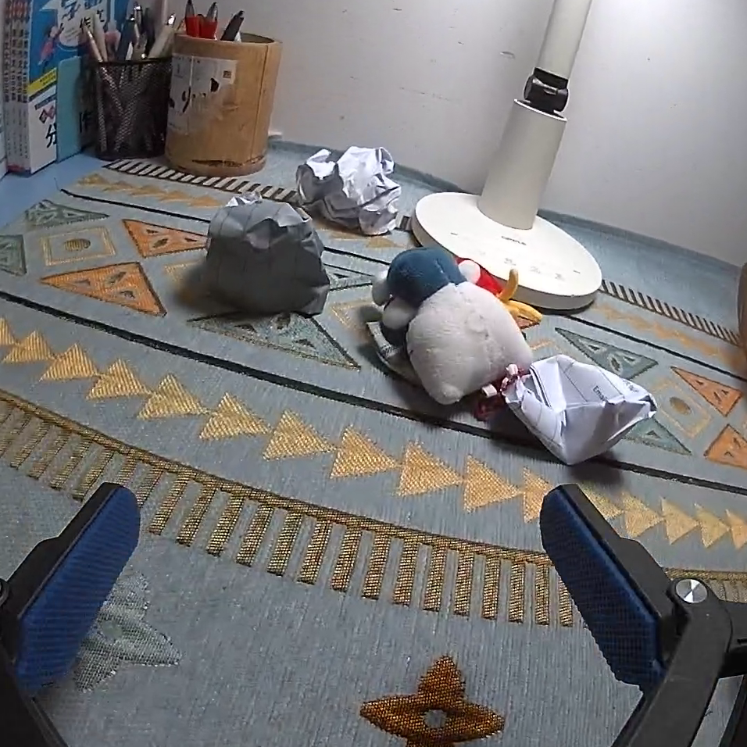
Real-world size check: the cardboard pen holder near (223,89) or the round plush toy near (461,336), which is smaller? Answer: the round plush toy
Getting the round plush toy to the cardboard pen holder near (223,89) means moving it which way on screen, right or left? Answer: left
Which direction on screen, down or up, brings the cardboard pen holder near (223,89) to the round plush toy? Answer: down
